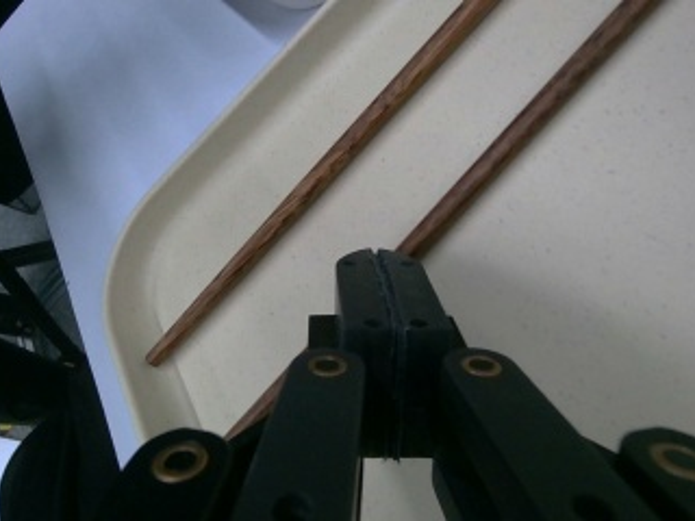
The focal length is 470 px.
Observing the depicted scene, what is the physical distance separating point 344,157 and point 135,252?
7.6cm

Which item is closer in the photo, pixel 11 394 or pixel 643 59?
pixel 643 59

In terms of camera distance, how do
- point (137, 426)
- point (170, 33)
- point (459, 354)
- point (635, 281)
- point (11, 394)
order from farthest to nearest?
point (11, 394)
point (170, 33)
point (137, 426)
point (635, 281)
point (459, 354)

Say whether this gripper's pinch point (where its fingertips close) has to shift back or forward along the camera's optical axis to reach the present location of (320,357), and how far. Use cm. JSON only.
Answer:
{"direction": "back", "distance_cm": 4.4}

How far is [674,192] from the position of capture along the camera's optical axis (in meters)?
0.094

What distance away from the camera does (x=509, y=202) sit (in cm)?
10.8

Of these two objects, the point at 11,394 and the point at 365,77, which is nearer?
the point at 365,77

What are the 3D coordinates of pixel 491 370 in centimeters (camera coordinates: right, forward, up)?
(2.0, 6.6, -1.5)

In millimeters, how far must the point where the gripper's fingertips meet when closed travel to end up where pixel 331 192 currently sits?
33

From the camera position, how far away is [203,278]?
0.475 ft

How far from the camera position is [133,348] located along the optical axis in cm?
13.8

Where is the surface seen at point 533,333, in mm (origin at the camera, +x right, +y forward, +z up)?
(38, 99, -15)

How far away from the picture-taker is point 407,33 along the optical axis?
13.5 centimetres

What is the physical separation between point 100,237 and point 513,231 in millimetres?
150

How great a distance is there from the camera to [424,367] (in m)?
0.072

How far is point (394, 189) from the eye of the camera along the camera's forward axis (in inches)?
4.85

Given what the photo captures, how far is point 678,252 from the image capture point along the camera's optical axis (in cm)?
9.1

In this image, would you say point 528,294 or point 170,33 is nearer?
point 528,294

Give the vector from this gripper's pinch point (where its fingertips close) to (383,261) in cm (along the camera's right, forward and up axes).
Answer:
(0.1, -2.2, 0.6)

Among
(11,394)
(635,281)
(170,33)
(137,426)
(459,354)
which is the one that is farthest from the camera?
(11,394)

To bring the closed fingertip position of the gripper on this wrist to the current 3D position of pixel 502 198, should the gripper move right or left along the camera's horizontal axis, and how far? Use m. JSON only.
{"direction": "right", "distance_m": 0.030}

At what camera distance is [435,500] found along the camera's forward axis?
96 mm

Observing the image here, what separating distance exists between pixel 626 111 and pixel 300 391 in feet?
0.302

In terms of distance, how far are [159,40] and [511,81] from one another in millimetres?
154

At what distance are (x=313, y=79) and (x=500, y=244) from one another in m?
0.078

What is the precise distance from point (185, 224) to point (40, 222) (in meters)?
1.347

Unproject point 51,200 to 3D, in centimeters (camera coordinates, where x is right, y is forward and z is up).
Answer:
(-13.0, 20.2, 2.6)
